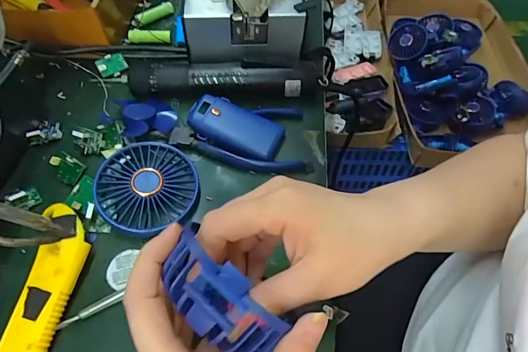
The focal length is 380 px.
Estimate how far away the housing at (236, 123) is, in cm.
37.6
